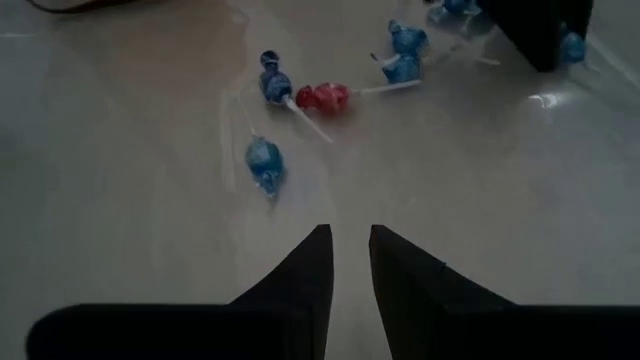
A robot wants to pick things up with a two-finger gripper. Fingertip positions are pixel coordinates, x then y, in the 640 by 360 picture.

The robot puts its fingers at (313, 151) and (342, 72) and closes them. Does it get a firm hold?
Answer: Yes

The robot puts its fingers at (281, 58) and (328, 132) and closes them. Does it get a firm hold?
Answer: Yes

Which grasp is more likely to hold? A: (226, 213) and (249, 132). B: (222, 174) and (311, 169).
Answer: B

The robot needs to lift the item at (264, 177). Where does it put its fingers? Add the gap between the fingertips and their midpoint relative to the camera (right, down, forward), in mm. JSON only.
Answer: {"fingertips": [[228, 165], [305, 174]], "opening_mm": 46, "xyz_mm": [-32, -7, 187]}

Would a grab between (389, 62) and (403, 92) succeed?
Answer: Yes

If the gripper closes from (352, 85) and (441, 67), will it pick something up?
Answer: Yes

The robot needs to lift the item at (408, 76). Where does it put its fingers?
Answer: [[369, 94], [428, 59]]

